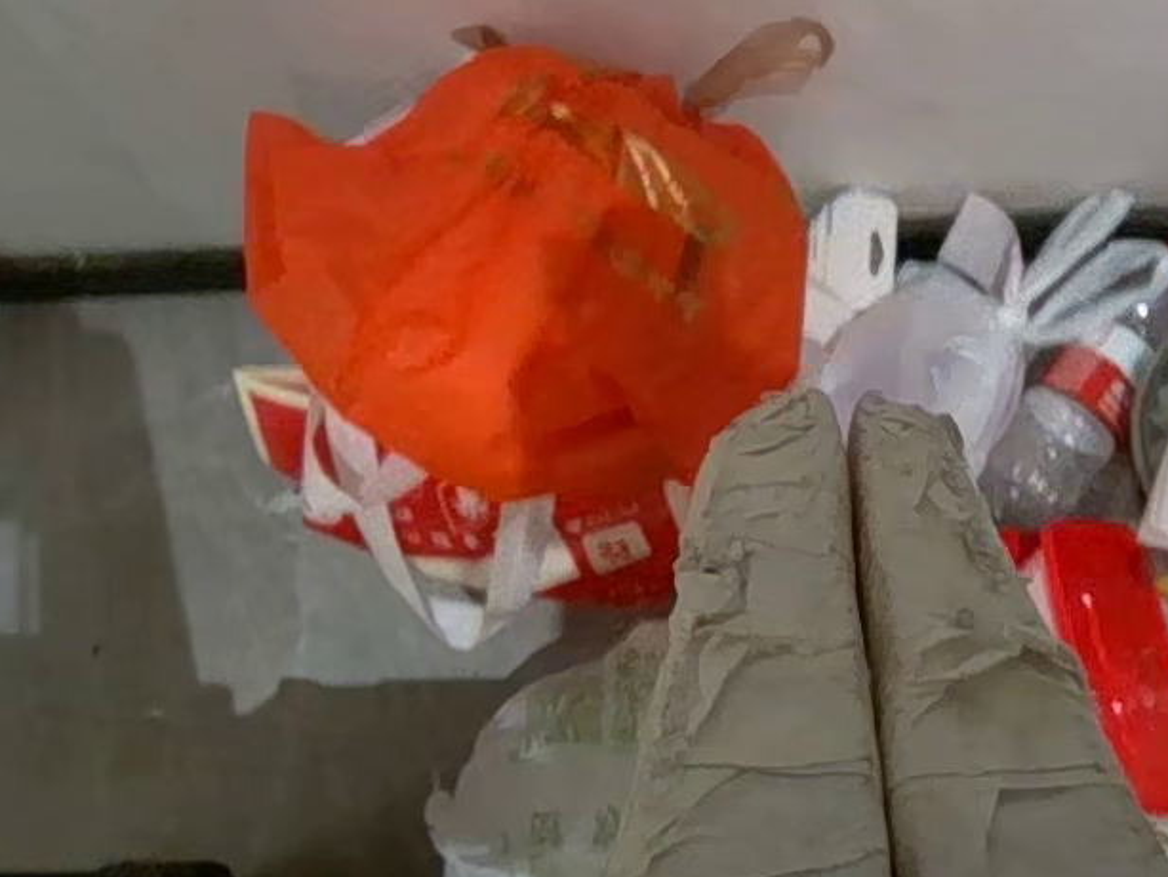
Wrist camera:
direction to move the red box near <1130, 672> to reach the orange bag near <519, 256>, left or right: left
To place the trash bag near <528, 845> at the red box near <1130, 672>, the robot would have to move it horizontally to the right in the image.
Vertical direction of the red box near <1130, 672> from the trash bag near <528, 845> in the frame: up
Sliding the trash bag near <528, 845> over to the orange bag near <519, 256> would move it in the image in this vertical direction: up.
